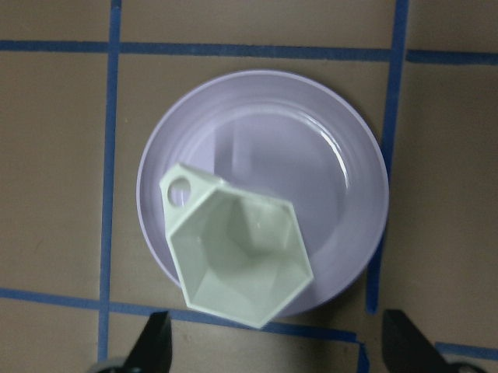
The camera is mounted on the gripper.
Is the plate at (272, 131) beyond where the jaws end up after a 3 inches advance along their pointing direction? Answer: yes
Are you pointing at the plate closely enough that the miss is under 1.8 inches? Answer: no
